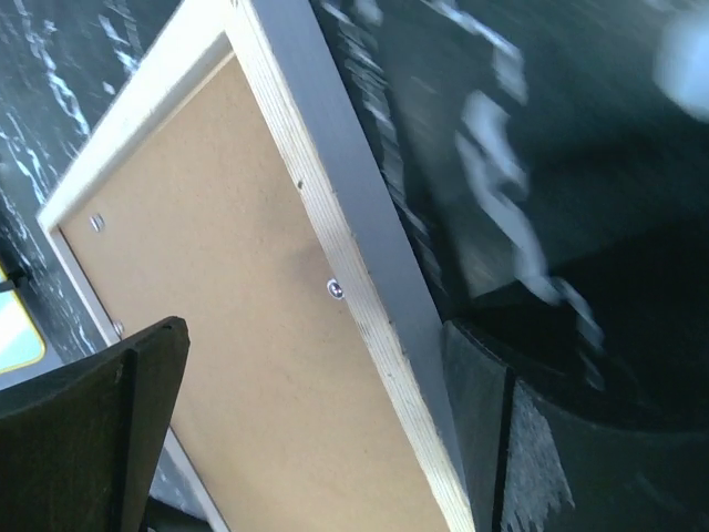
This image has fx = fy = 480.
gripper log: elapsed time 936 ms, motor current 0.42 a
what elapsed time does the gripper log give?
the log gives an elapsed time of 936 ms.

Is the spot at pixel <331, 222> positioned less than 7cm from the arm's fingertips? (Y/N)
Y.

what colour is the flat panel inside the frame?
light brown

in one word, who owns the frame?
unknown

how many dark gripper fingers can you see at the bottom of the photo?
there are two gripper fingers in view.

